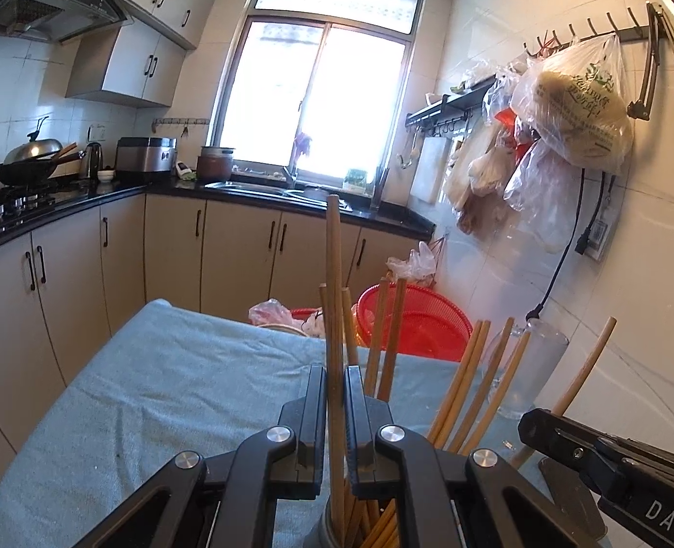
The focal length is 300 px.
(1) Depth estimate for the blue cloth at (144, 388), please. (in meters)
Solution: 0.3 m.
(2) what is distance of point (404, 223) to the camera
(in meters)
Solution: 1.4 m.
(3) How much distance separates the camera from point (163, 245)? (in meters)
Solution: 1.3 m.
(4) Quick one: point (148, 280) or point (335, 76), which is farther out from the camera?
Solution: Point (335, 76).
